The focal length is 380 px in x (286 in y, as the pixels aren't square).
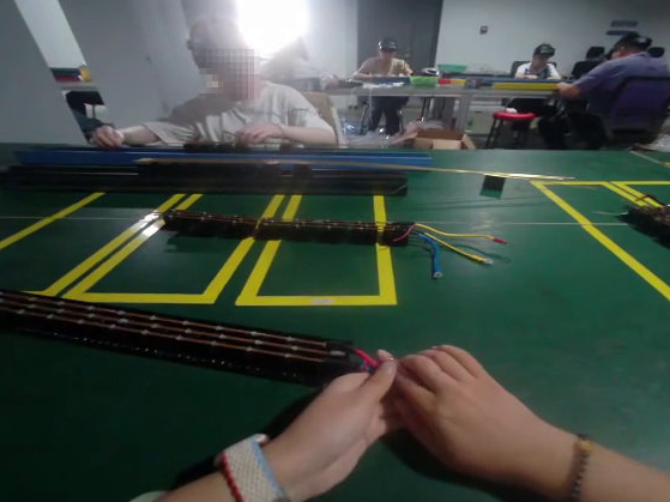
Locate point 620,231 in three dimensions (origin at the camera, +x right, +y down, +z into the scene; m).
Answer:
(0.519, -0.048, 0.634)

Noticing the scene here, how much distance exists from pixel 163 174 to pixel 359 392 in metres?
0.721

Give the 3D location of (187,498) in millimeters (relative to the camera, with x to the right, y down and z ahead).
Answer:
(-88, 199, 253)

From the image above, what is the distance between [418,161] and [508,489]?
2.741ft

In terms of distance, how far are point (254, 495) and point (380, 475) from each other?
11.3cm

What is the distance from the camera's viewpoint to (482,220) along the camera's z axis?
2.224ft

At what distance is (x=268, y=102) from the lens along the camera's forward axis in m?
1.191

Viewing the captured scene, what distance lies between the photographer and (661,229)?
598 millimetres

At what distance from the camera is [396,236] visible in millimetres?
597

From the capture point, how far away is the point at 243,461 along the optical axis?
256 millimetres

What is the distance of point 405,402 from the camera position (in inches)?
12.20

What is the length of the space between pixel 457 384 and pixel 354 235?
14.57 inches

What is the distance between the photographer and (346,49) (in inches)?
186.59

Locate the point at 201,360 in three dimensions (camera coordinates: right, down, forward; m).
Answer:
(-0.131, 0.143, 0.402)

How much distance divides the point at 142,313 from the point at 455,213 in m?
0.553

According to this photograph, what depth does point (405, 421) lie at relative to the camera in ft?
1.003

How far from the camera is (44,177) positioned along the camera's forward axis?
79.0 cm

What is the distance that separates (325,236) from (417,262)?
0.543 feet
